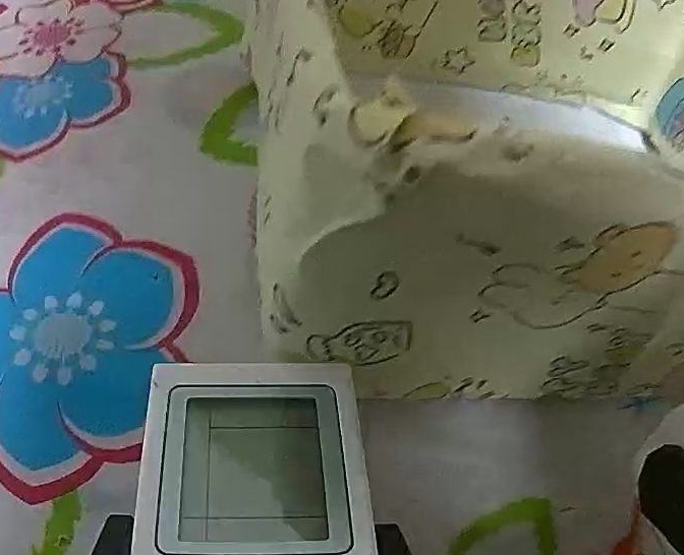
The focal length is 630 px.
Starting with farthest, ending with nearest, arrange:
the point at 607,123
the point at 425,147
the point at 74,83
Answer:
the point at 607,123 → the point at 74,83 → the point at 425,147

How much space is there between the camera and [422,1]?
22.8cm

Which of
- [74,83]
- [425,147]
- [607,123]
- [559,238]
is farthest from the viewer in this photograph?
[607,123]

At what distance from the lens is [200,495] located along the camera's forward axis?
0.11 meters

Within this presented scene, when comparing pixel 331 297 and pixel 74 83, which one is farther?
pixel 74 83

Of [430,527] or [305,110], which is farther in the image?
[430,527]

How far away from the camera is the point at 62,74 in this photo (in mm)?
251

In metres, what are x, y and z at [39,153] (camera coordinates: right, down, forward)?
(-0.114, -0.051, 0.218)

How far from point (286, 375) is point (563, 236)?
64mm

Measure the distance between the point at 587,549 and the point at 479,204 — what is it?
0.12 meters

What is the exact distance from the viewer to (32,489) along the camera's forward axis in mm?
145

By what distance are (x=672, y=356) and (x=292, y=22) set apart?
0.14m

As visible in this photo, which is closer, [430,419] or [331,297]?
[331,297]

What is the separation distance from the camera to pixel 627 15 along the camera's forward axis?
0.24m

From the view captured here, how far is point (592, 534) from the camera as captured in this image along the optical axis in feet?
0.54

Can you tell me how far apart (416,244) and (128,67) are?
202mm

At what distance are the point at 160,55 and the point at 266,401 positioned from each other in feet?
0.66

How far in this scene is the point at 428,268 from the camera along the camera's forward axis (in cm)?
12.0

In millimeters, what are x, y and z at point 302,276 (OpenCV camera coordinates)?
(-8, 0, 122)

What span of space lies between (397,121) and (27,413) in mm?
131

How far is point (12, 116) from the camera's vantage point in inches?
9.08

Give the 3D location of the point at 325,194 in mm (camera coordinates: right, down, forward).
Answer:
(-3, -14, 106)

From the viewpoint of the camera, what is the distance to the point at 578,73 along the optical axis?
259 mm
